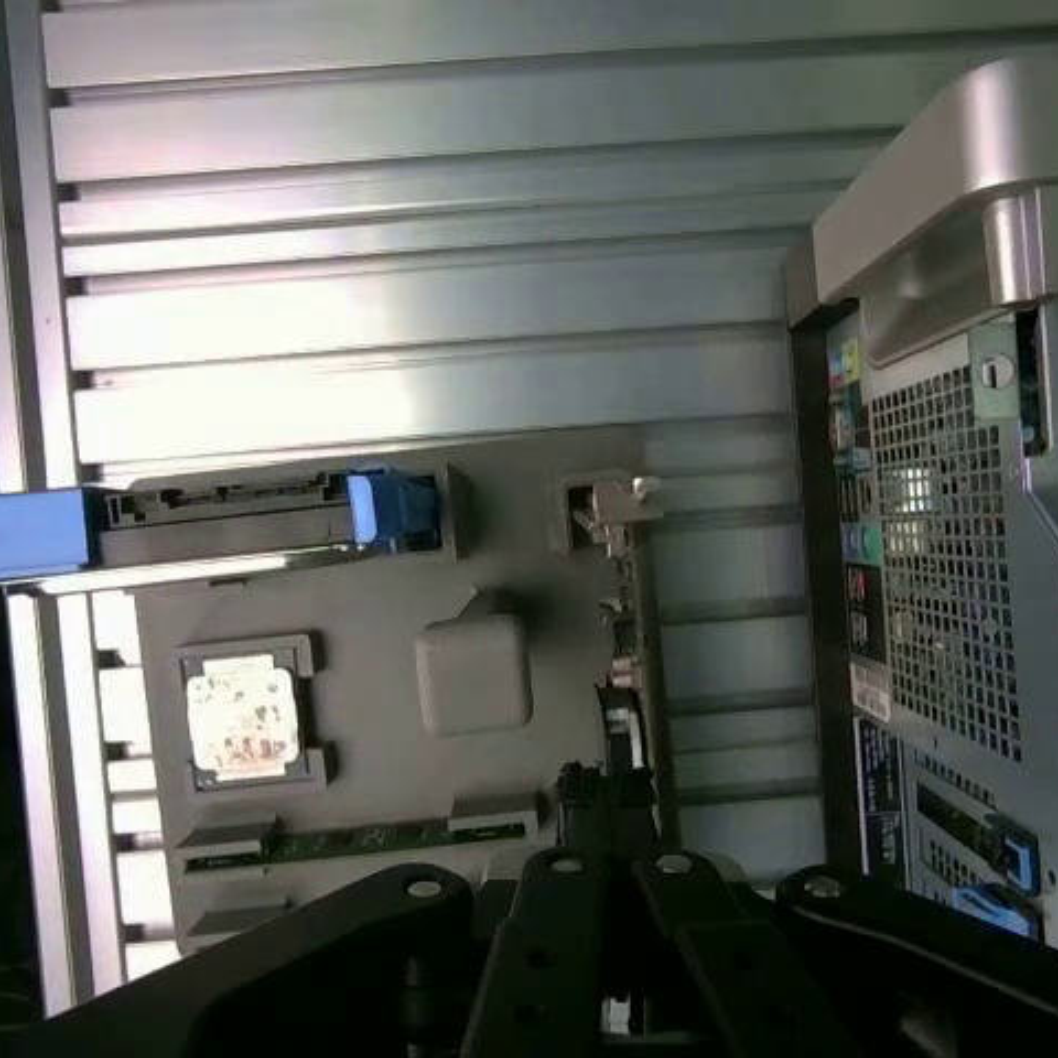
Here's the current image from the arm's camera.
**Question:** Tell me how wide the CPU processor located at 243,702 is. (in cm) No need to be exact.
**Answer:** around 5 centimetres

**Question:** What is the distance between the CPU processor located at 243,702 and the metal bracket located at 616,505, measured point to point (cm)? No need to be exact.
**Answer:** around 19 centimetres

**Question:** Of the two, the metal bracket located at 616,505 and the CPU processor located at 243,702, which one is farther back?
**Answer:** the CPU processor

